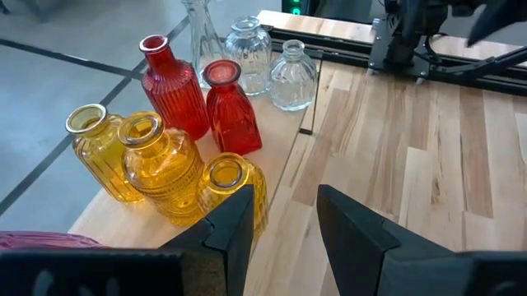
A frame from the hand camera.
**Would the amber vase at <92, 124> have to move leftward in the picture to reach its centre?
A: no
B: yes**
A

**Would moving the gripper left in the camera's view bring it closer to the amber vase at <92, 124>?
A: yes
B: no**
A

